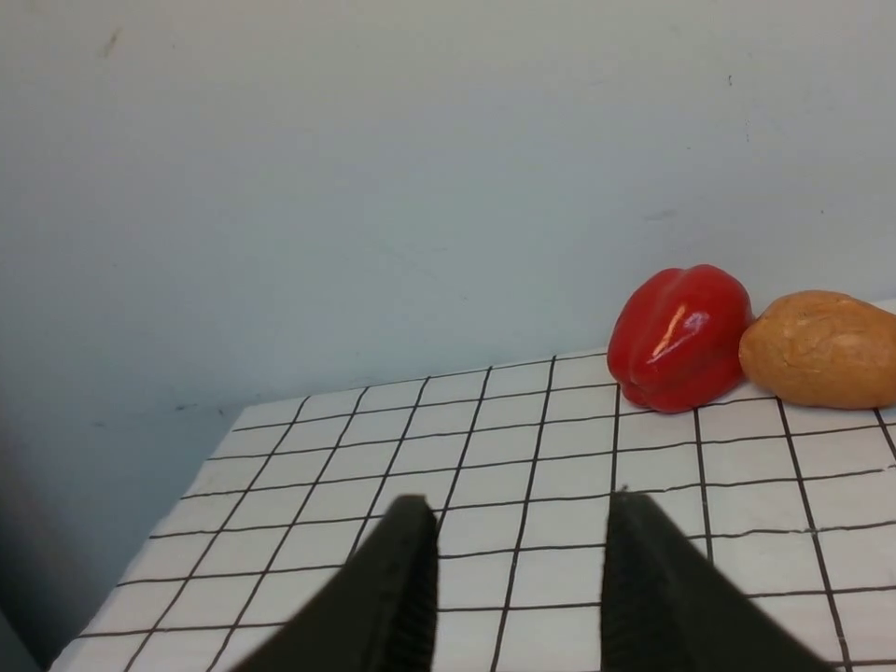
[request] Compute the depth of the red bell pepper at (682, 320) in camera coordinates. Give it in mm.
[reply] I'd estimate 480 mm.
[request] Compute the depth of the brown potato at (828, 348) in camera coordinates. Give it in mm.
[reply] I'd estimate 440 mm.
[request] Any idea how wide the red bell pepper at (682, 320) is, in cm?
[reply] roughly 7.3 cm
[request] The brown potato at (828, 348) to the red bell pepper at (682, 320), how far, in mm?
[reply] 80 mm or so.
